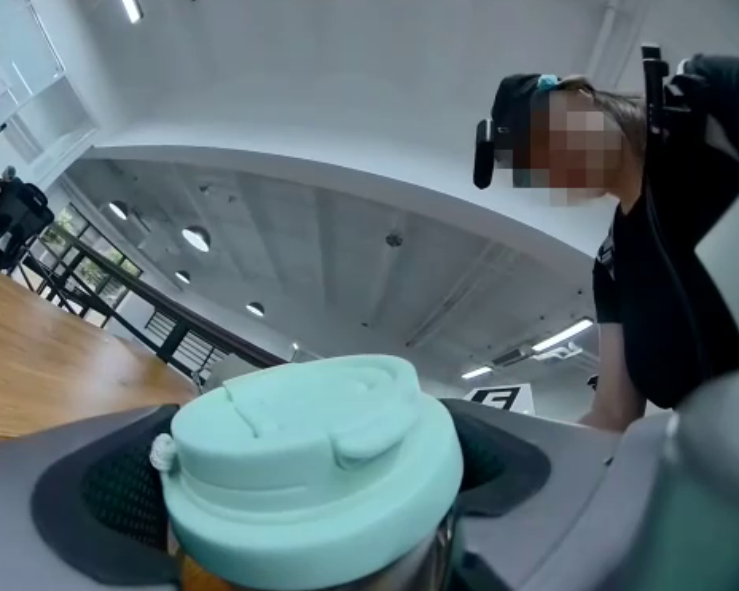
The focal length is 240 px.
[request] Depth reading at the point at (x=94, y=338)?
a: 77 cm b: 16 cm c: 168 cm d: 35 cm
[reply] d
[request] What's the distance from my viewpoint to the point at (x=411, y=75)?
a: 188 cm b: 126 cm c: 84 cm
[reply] a
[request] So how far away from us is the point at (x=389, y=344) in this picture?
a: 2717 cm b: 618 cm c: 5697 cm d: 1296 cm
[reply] b
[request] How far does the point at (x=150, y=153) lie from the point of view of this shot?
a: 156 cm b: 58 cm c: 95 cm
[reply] a
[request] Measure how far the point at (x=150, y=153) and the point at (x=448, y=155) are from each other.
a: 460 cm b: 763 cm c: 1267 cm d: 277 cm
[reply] d
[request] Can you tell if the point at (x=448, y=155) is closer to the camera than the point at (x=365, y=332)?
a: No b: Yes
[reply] b
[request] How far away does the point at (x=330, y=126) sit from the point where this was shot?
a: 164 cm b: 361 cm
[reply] a
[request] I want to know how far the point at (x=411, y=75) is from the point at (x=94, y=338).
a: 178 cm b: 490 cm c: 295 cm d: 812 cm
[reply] c
